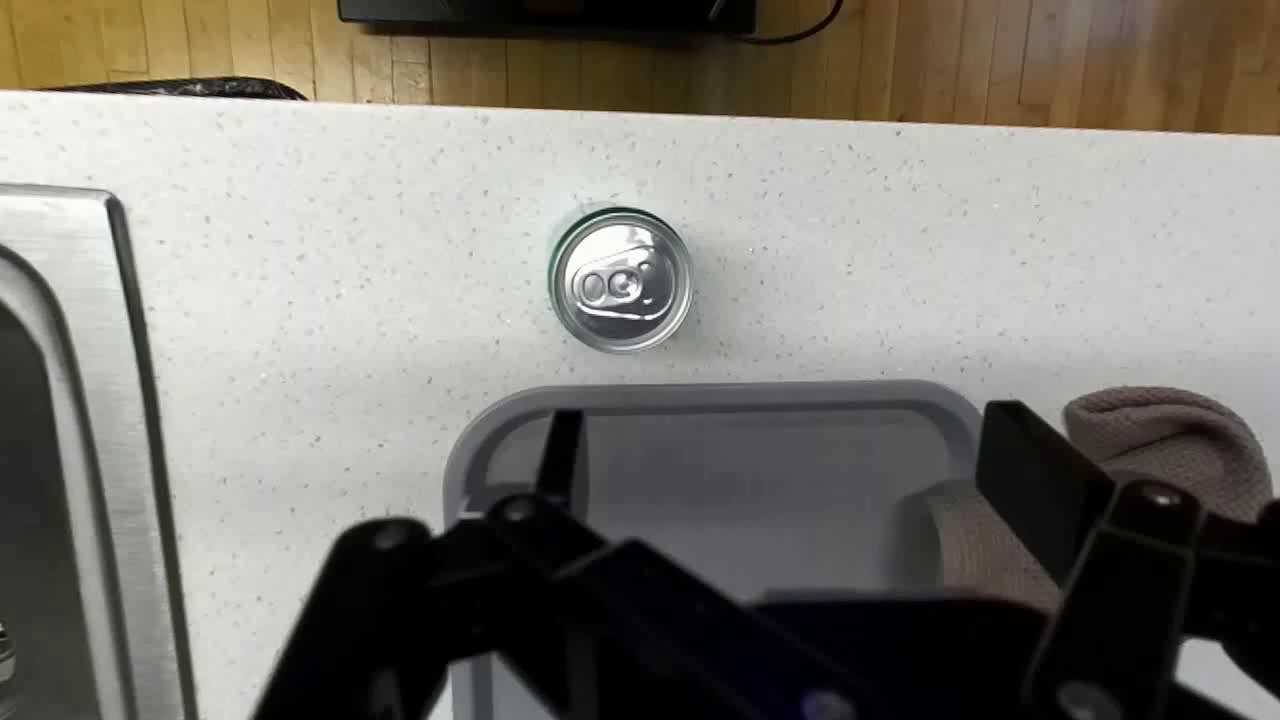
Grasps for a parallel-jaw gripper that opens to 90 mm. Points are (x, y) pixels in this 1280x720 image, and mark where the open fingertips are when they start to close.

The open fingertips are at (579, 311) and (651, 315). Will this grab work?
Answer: No

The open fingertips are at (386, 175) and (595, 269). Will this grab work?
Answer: No

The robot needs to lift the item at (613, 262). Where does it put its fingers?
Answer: [[544, 332], [688, 214]]

